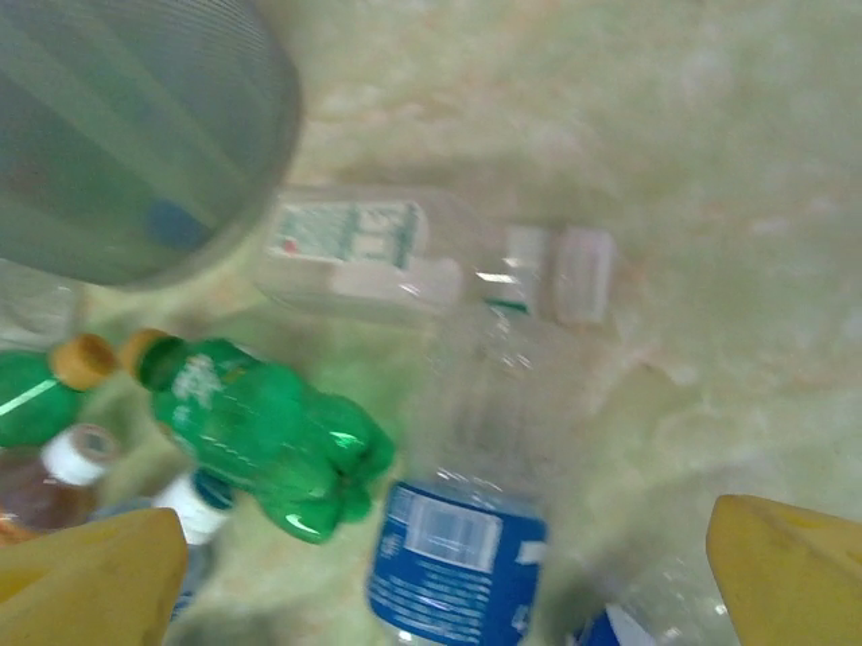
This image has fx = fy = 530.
**A lid slides in horizontally and hides the green bottle near 263,431 only after hiding the blue-labelled bottle near 458,540. From which side of the image does it enter: left or right?**
right

**From the camera's view, does the green bottle near 263,431 add to the count of things on the gripper's right side?**
no

